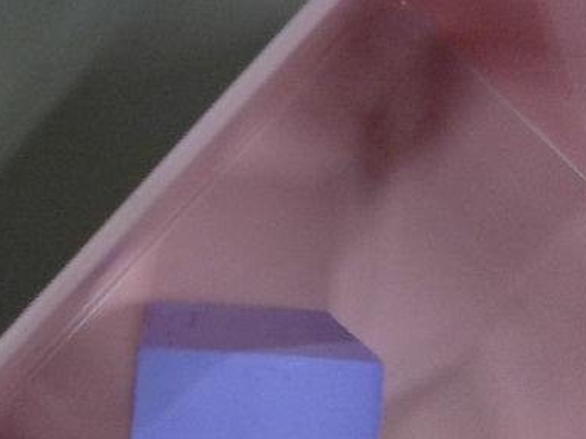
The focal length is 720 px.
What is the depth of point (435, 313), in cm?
23.2
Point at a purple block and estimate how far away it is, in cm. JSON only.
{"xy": [259, 398], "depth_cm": 17.4}
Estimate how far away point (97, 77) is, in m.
0.24
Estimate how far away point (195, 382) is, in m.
0.17
